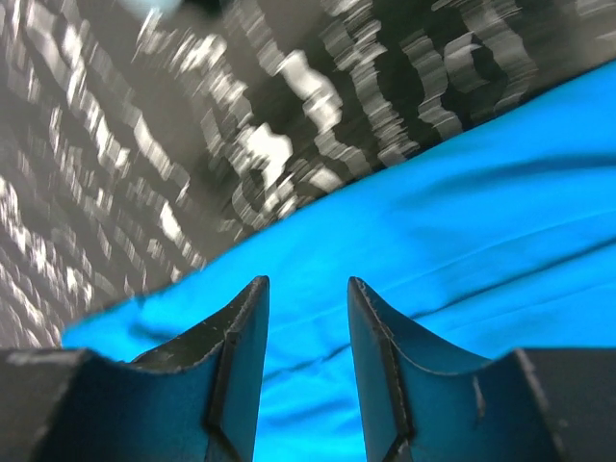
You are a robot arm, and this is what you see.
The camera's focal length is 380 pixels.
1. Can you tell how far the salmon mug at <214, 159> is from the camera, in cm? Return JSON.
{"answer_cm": null}
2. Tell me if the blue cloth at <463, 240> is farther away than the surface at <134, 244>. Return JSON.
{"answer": false}
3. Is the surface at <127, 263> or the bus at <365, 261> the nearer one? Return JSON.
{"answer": null}
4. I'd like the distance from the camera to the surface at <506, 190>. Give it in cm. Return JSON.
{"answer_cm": 20.9}
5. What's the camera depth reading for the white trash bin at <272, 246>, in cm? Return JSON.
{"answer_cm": null}
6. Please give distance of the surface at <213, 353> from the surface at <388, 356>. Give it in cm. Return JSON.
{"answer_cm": 3.5}
